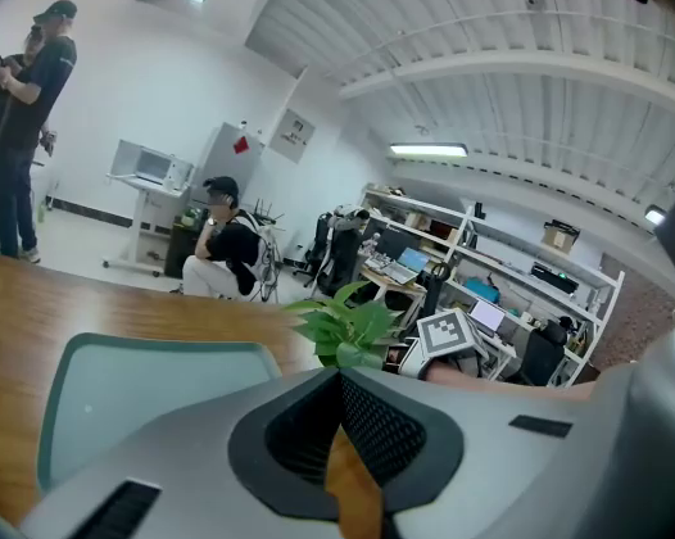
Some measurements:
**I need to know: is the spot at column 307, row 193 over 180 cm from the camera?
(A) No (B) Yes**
(B)

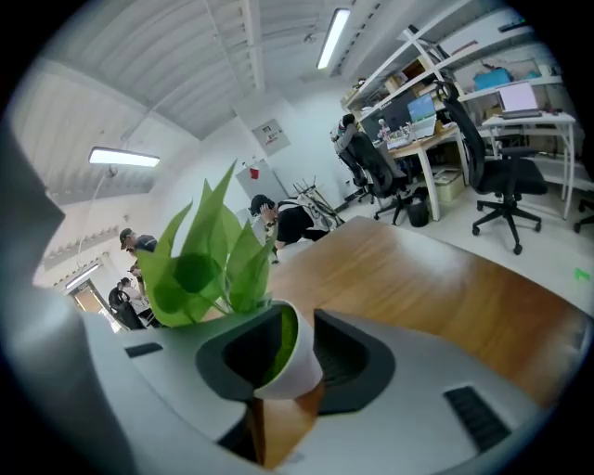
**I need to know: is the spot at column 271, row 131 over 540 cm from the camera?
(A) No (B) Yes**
(A)

